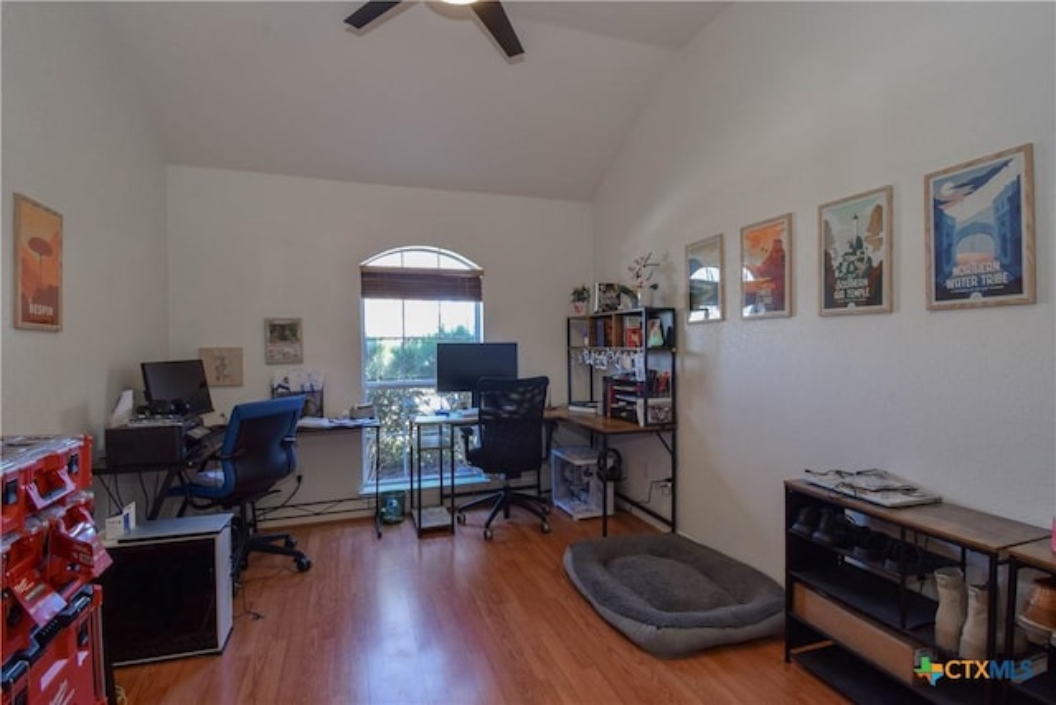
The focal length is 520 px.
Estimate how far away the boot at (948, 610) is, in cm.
165.1
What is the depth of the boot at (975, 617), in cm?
157.2
